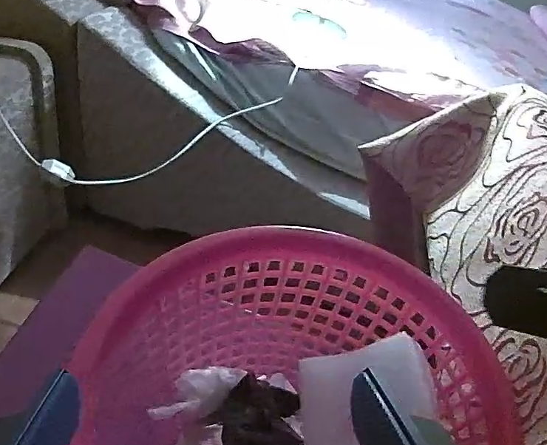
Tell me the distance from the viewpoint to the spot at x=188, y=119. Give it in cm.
73.7
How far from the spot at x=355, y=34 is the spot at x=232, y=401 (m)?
0.774
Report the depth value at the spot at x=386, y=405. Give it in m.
0.097
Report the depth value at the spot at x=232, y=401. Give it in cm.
25.2
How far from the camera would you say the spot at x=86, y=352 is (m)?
0.171
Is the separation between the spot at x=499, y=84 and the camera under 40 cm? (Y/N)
N
